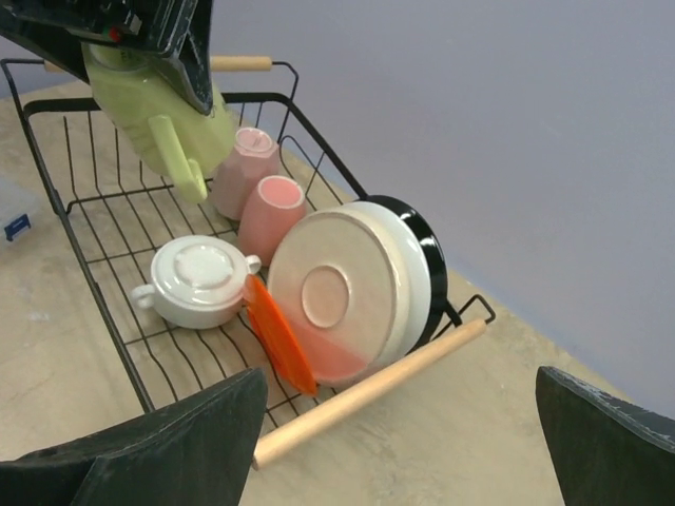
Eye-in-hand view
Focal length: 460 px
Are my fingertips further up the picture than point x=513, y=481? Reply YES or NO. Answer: YES
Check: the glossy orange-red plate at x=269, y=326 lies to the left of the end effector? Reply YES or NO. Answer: YES
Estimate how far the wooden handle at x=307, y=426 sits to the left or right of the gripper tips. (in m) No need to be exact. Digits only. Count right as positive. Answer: -0.07
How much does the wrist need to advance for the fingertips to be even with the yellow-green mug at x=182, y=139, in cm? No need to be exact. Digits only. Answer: 23
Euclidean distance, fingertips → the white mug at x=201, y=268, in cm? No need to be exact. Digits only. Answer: 43
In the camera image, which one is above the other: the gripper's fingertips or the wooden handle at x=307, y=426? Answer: the gripper's fingertips
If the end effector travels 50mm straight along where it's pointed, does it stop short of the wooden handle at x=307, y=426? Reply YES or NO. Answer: YES
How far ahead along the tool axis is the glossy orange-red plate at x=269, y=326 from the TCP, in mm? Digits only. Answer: 215
